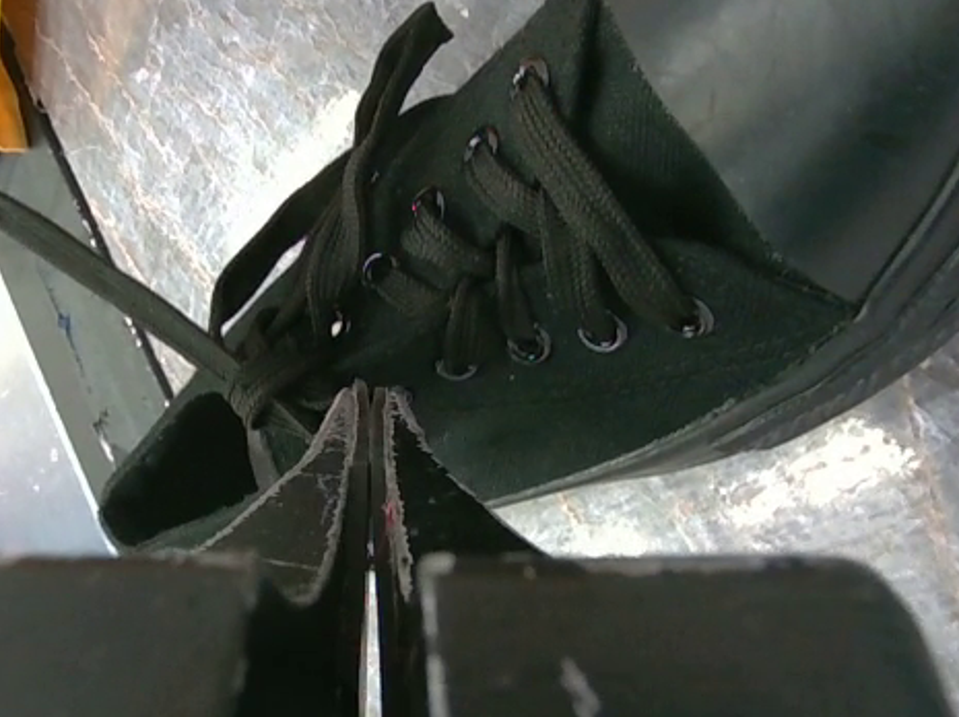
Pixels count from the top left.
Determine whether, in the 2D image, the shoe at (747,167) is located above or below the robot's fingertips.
above

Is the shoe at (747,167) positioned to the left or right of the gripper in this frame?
right

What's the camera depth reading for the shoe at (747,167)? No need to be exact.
0.11 m

